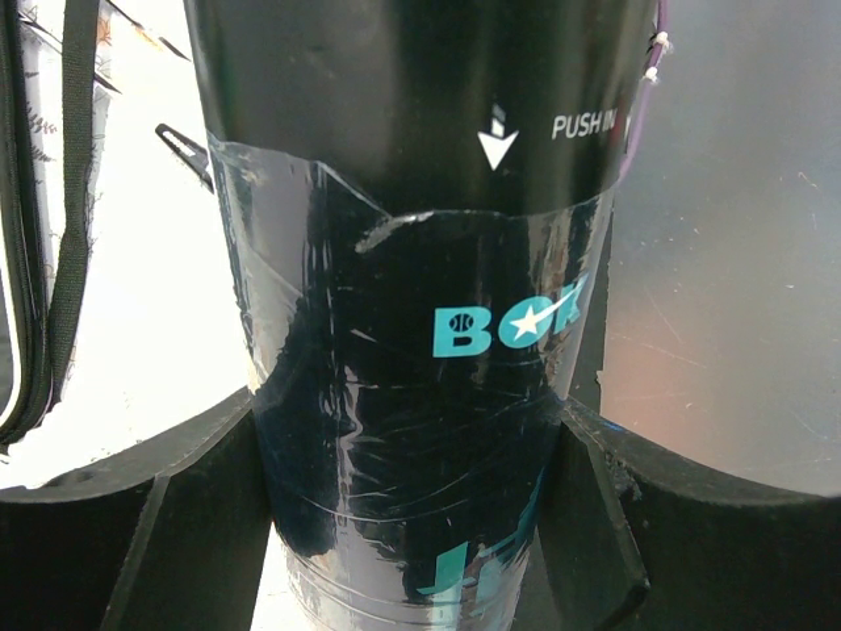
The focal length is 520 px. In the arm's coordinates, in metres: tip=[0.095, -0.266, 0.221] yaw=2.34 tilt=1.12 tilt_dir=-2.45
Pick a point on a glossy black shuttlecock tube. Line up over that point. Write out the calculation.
Glossy black shuttlecock tube: at (408, 329)
Spot straight below the gripper: (405, 382)
Gap right in the picture ≈ -0.012 m
Gap up in the picture ≈ -0.002 m
Picture right, in the arm's axes = (cos(yaw), sin(yaw)) = (cos(2.34), sin(2.34)) = (-0.696, 0.718)
Picture up, in the arm's axes = (-sin(yaw), cos(yaw)) = (-0.718, -0.696)
Move = gap right × picture right + gap up × picture up = -0.012 × (-0.696, 0.718) + (-0.002) × (-0.718, -0.696) = (0.010, -0.007) m
New position = tip + move = (0.095, -0.266) + (0.010, -0.007) = (0.105, -0.273) m
Length of the move = √(0.010² + (-0.007)²) = 0.012 m
Lined up before the move (within 0.02 m)? 0.012 < 0.02, so yes
